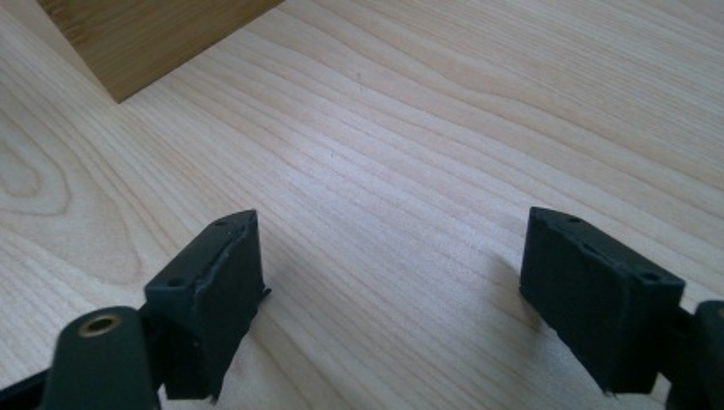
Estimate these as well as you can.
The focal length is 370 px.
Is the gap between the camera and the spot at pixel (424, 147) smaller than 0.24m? Yes
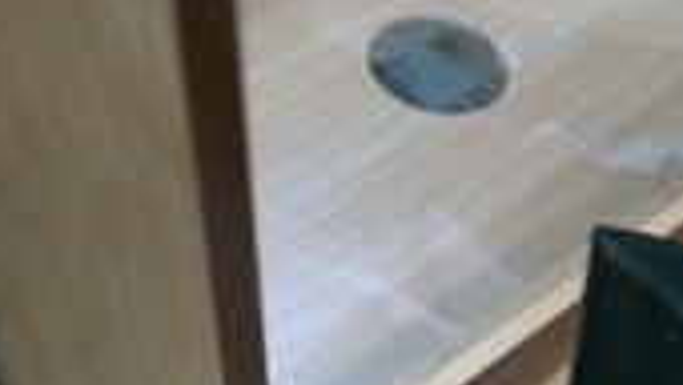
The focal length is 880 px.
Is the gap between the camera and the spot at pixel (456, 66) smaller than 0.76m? Yes
